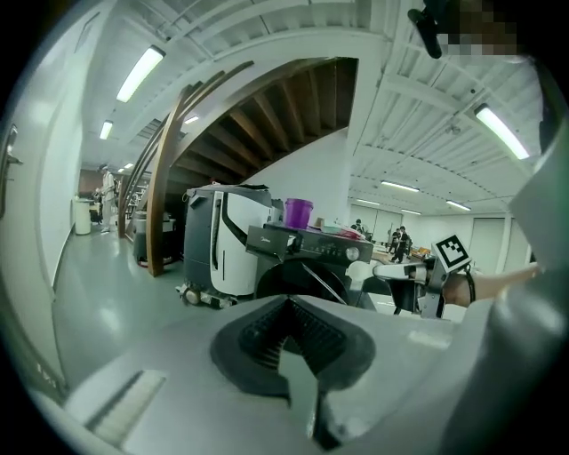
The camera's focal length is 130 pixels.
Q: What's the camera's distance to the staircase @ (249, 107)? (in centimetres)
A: Around 105.1 cm.
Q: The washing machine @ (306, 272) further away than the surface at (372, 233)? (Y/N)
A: N.
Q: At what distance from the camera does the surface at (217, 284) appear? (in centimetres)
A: Around 94.3 cm.
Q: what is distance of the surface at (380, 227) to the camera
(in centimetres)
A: Around 484.8 cm.
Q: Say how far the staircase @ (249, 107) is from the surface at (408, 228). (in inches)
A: Around 259.9 in.
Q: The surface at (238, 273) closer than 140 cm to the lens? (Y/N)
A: Y.
